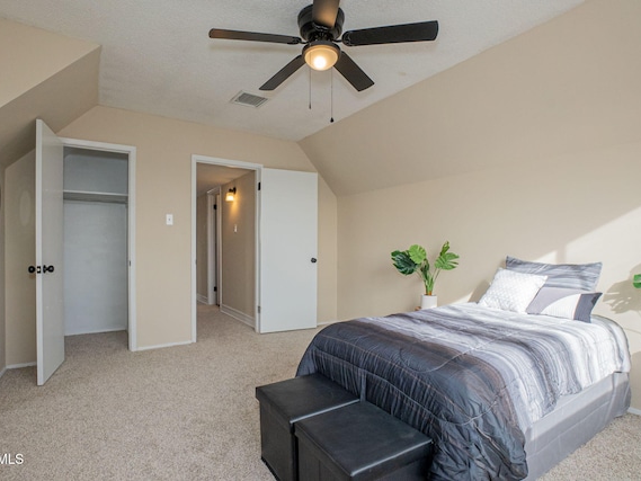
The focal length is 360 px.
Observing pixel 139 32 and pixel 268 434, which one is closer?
pixel 268 434

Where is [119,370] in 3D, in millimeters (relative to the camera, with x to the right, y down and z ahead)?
(-1806, 1165, 3184)

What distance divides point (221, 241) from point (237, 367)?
3.18 m

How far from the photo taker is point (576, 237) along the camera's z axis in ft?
9.27

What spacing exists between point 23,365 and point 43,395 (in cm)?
95

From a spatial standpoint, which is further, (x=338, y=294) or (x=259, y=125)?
(x=338, y=294)

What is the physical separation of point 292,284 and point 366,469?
348cm

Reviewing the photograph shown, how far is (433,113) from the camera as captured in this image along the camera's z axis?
3.28m

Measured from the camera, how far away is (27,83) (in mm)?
2269

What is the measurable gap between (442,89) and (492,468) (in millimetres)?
2677

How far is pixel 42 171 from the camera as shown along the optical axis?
274 cm

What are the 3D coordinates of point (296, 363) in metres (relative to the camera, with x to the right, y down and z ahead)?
(-0.23, 1.17, 3.45)

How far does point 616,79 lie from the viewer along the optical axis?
2346 mm

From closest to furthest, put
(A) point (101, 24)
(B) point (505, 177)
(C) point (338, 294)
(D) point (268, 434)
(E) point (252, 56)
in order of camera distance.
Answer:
(D) point (268, 434) < (A) point (101, 24) < (E) point (252, 56) < (B) point (505, 177) < (C) point (338, 294)

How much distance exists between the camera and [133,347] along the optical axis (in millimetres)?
3707

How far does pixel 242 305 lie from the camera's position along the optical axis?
521 cm

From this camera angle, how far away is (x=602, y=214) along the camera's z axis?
2704 mm

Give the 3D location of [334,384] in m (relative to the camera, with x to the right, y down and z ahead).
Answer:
(0.07, 0.79, 2.00)

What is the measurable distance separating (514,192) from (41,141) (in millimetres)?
3913

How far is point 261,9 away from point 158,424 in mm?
2635

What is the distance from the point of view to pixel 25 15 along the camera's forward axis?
216 cm

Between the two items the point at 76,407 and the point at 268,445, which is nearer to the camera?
the point at 268,445

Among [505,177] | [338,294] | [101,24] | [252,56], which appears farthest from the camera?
[338,294]
